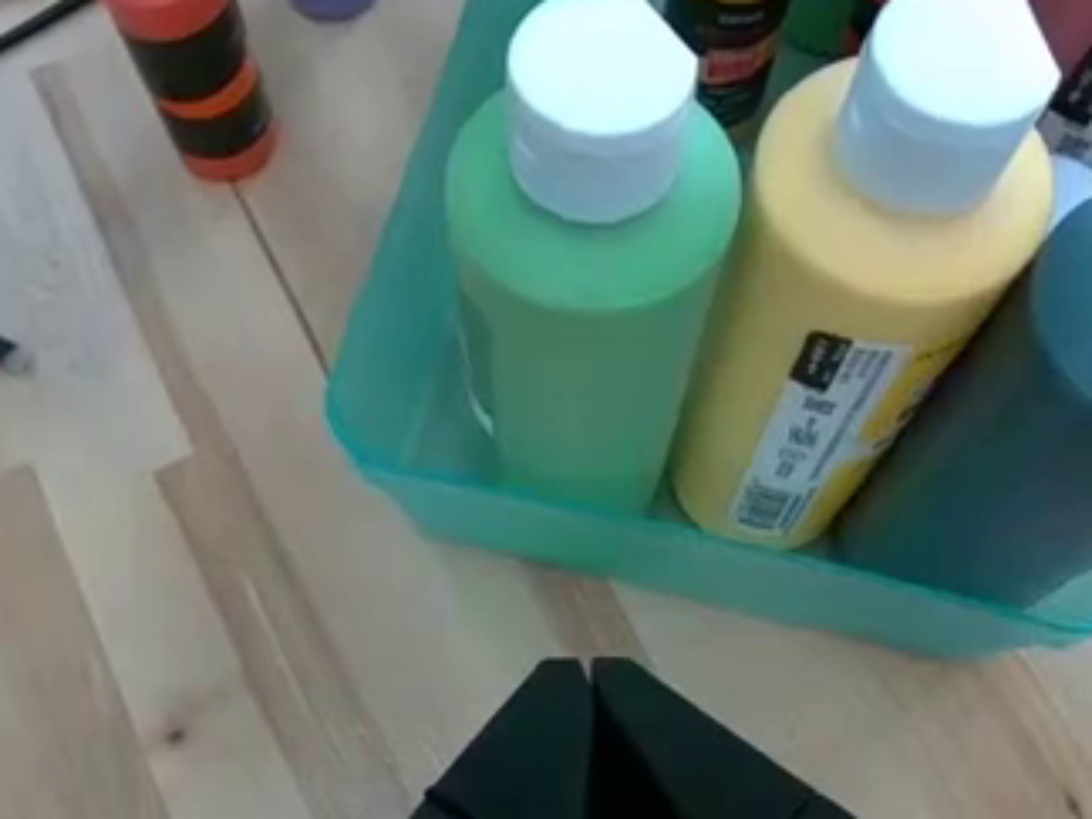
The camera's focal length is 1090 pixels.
Suppose a gust pushed the green bottle located at <594, 166> leftward in the camera's view. Would that bring it nearer to the yellow bottle located at <901, 183> side to side? Answer in JSON.

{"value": "no"}

If columns are counted from the image's left edge, is the yellow bottle located at <901, 183>'s column number minus the green bottle located at <594, 166>'s negative or positive? Answer in JSON.

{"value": "positive"}

